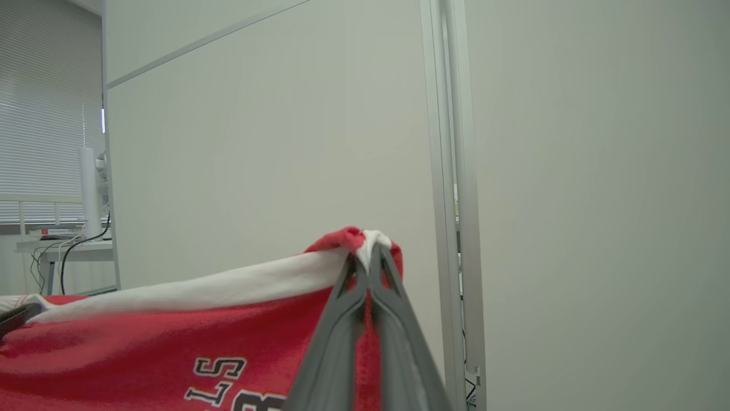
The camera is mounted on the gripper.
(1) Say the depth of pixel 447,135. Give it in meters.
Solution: 0.45
